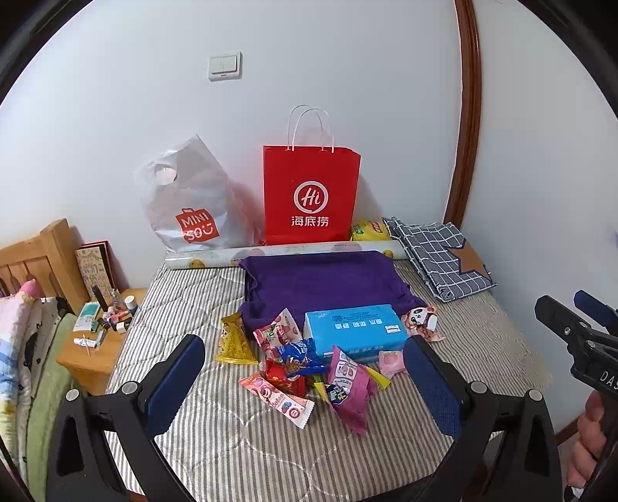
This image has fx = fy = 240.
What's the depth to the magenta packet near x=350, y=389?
247 millimeters

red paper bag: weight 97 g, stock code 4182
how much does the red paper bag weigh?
97 g

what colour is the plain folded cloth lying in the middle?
purple

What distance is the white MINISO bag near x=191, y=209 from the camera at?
488 millimeters

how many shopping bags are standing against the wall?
two

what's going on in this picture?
a gripper is reaching toward a striped, quilted surface with snack packets, a box and folded cloths on it, and two shopping bags by the wall behind.

